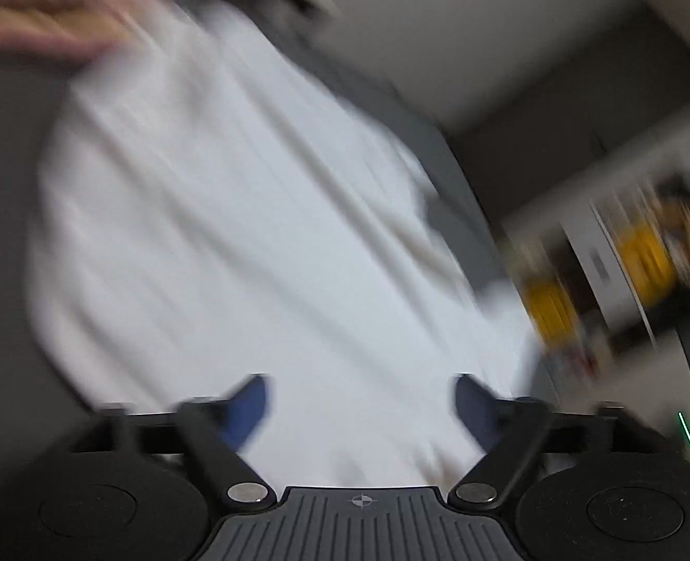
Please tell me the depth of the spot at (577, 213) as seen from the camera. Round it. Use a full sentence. The spot at (577, 213) lies at roughly 1.8 m from the camera.
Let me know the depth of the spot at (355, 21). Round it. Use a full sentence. The depth of the spot at (355, 21) is 1.7 m.
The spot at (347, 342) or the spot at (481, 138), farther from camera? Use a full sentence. Measured from the camera, the farther of the spot at (347, 342) and the spot at (481, 138) is the spot at (481, 138).
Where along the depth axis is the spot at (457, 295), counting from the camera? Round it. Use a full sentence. The range from the camera to the spot at (457, 295) is 0.5 m.
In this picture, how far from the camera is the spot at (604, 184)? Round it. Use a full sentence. The spot at (604, 184) sits 2.1 m from the camera.
